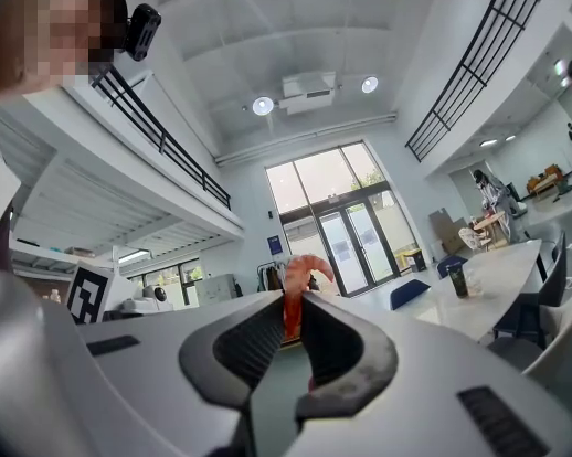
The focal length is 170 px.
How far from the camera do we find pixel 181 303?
442.8 cm

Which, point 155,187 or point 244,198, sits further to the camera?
point 244,198

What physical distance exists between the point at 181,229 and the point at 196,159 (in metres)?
1.57

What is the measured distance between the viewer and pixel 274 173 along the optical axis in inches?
195.69

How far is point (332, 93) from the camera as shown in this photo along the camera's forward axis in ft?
11.67

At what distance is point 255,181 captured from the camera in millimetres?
4711

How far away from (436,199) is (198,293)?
7.16 metres

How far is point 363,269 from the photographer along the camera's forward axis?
4176 mm

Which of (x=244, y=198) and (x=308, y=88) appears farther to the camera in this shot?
(x=244, y=198)

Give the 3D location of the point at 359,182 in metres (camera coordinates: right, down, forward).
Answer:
(2.258, -1.391, 4.699)

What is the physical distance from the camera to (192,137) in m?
3.32

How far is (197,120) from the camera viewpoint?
3191mm

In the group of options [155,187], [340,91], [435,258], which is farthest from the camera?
[340,91]

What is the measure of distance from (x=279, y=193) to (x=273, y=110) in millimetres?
2511

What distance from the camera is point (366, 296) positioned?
371.4 centimetres

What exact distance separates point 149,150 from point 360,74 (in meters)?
6.02

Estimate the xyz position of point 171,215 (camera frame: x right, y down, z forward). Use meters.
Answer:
(-1.912, -0.180, 2.498)

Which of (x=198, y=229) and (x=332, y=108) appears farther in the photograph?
(x=332, y=108)

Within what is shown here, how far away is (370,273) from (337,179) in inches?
114.00

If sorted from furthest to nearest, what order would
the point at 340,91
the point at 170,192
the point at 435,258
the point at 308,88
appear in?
the point at 340,91 → the point at 435,258 → the point at 308,88 → the point at 170,192

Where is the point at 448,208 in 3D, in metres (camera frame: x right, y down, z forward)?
(5.056, -0.522, 3.834)

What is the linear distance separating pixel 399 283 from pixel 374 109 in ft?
19.07

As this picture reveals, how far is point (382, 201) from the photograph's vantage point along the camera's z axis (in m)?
4.51
